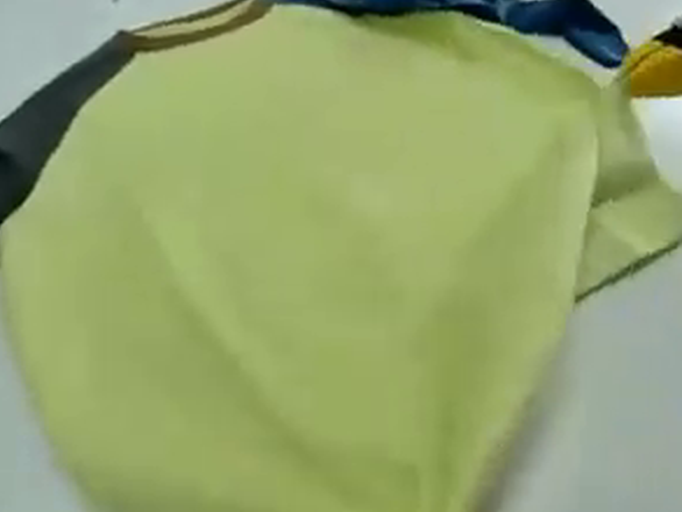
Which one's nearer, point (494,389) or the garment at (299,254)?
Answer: point (494,389)
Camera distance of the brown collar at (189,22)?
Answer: about 350 millimeters
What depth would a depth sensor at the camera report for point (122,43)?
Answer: about 327 millimeters
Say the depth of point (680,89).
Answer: about 227 millimeters
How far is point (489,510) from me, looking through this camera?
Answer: about 136 millimeters
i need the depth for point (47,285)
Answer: about 190 millimeters
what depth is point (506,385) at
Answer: about 153 millimeters
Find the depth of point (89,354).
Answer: about 170 millimeters
